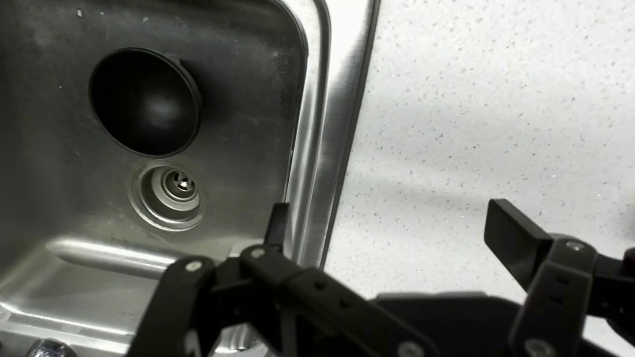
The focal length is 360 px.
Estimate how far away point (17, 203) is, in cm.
46.6
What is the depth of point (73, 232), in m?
0.529
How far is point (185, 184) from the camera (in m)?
0.513
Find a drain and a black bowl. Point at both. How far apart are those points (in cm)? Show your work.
Drain: pixel (169, 199), depth ≈ 52.9 cm
Black bowl: pixel (143, 103), depth ≈ 43.7 cm
Difference across the image ≈ 12.0 cm
Depth difference = 52.9 − 43.7 = 9.2 cm
Total distance = √(difference across the image² + depth difference²) = √(12.0² + 9.2²) = 15.1 cm
